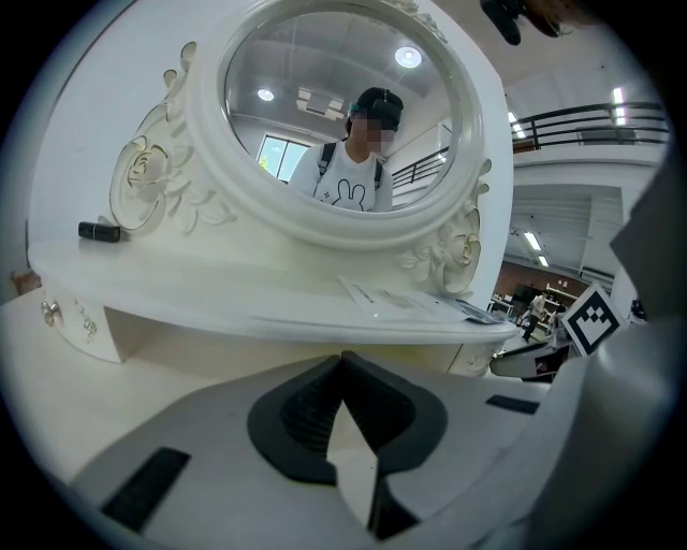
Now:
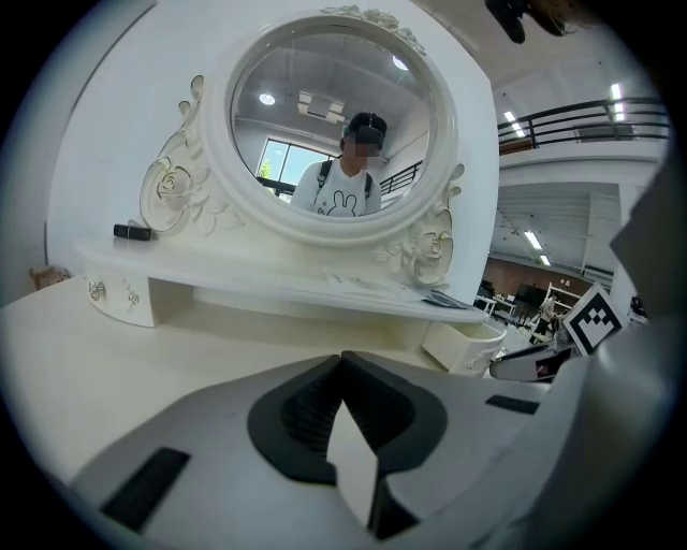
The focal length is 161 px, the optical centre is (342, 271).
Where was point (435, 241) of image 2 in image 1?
[466, 244]
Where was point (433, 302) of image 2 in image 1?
[475, 320]
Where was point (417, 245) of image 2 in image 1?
[446, 248]
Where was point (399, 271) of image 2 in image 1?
[427, 279]
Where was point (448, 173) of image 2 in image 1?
[477, 168]
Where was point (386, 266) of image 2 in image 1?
[413, 274]
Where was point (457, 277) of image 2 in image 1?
[477, 283]
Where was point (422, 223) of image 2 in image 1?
[452, 224]
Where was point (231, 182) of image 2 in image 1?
[218, 161]
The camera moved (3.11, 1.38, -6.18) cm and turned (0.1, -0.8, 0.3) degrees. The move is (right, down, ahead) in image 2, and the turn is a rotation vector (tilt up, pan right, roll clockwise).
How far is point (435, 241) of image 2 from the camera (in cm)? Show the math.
In image 1: (466, 244)
Lens distortion: too large to triangulate
Estimated depth: about 30.5 cm
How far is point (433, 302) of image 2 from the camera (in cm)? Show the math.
In image 1: (475, 320)
Lens distortion: too large to triangulate
Estimated depth: about 23.8 cm
